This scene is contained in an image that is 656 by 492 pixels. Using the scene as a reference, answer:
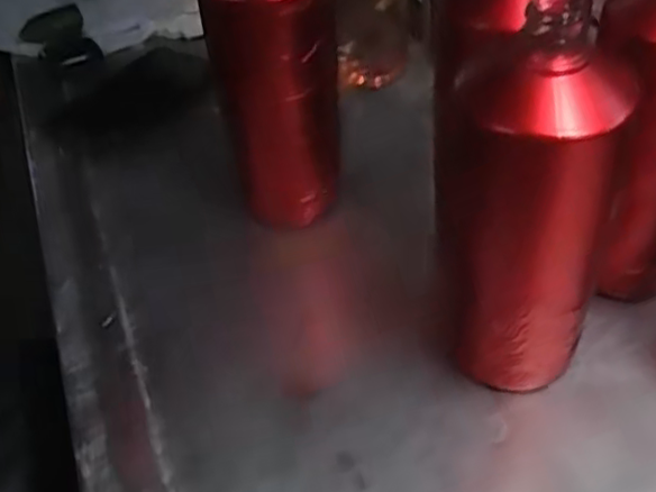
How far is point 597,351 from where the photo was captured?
1.454ft

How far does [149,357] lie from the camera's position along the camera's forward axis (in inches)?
18.72

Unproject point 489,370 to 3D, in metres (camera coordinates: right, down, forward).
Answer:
(0.090, 0.069, 0.418)

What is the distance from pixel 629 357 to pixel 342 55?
0.41 metres

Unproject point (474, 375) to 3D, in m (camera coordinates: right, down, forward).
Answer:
(0.084, 0.075, 0.430)

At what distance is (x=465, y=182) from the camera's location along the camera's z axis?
1.167ft

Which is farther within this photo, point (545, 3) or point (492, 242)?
point (492, 242)

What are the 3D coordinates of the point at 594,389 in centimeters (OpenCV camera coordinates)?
(15.3, 8.2, 42.9)

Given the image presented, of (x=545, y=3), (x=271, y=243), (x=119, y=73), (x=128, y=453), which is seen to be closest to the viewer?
(x=545, y=3)

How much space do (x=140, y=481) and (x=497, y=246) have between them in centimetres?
21.9

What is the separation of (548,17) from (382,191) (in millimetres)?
208

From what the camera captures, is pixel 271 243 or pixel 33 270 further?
pixel 33 270

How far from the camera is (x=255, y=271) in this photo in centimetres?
55.4

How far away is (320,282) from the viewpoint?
552 mm

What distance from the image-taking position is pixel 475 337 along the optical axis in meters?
0.41

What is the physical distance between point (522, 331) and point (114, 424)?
0.23 meters

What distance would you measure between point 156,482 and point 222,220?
215mm

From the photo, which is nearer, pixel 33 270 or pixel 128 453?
pixel 128 453

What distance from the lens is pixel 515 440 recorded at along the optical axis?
15.95 inches

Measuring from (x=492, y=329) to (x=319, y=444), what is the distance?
0.11m

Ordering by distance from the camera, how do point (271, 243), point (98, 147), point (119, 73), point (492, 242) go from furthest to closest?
point (119, 73)
point (98, 147)
point (271, 243)
point (492, 242)

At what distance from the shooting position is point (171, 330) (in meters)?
0.49

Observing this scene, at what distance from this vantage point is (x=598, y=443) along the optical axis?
0.41 metres
